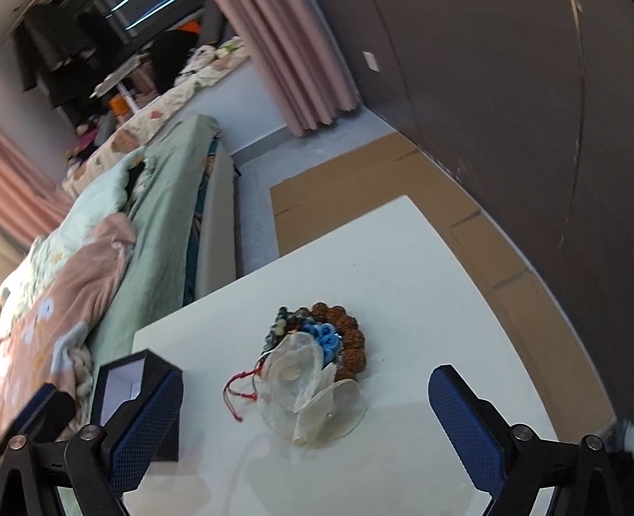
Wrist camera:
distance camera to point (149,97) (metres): 1.70
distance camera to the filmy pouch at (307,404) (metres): 0.20
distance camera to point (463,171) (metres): 0.85
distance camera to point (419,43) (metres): 0.66
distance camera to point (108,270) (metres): 0.55
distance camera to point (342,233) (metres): 0.35
